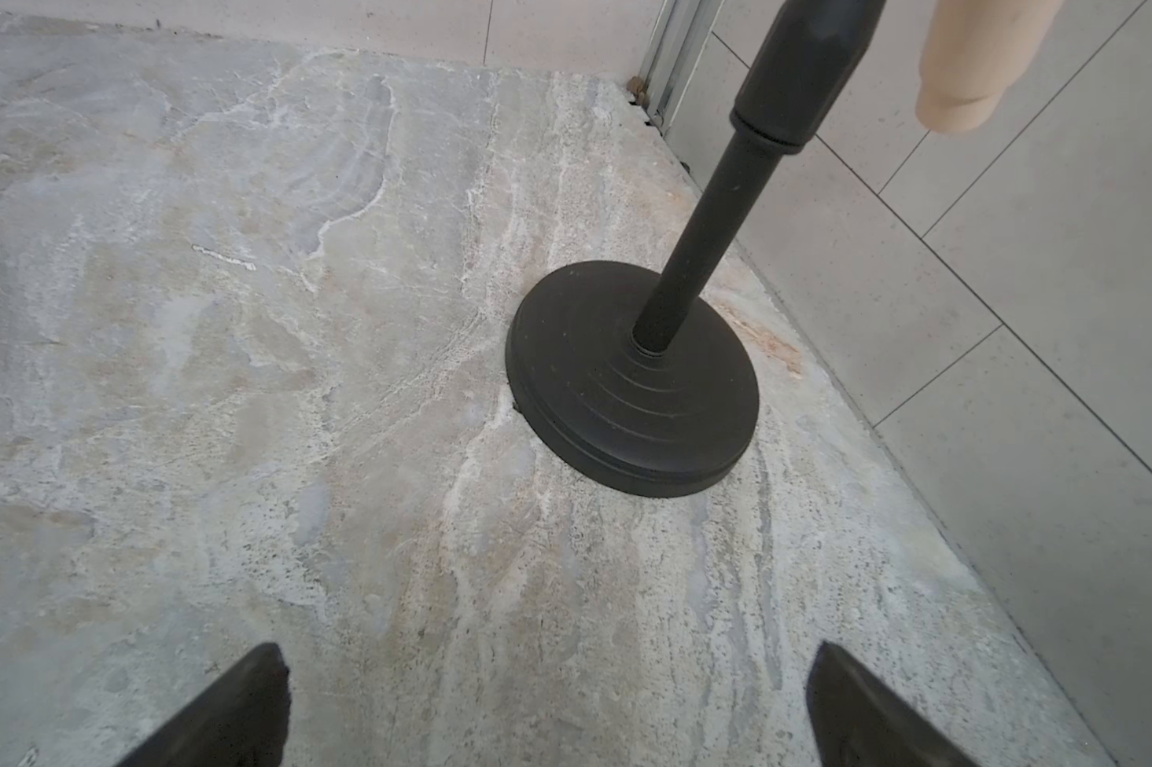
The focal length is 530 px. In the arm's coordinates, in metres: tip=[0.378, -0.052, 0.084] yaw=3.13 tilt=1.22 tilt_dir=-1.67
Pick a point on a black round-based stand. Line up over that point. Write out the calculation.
Black round-based stand: pixel (591, 390)
Spot straight below the gripper: (481, 748)
Error right in the picture ≈ 0.034 m
Error up in the picture ≈ 0.114 m
Picture right, in the arm's axes = (cos(yaw), sin(yaw)) = (cos(3.13), sin(3.13)) = (-1.000, 0.012)
Picture up, in the arm's axes = (-sin(yaw), cos(yaw)) = (-0.012, -1.000)
Move = error right · picture right + error up · picture up = 0.034 · (-1.000, 0.012) + 0.114 · (-0.012, -1.000) = (-0.035, -0.114) m
Target = tip + move = (0.378, -0.052) + (-0.035, -0.114) = (0.343, -0.166) m
Length of the move = √((-0.035)² + (-0.114)²) = 0.119 m
Lined up before moving (within 0.02 m)? 0.119 ≥ 0.02, so no
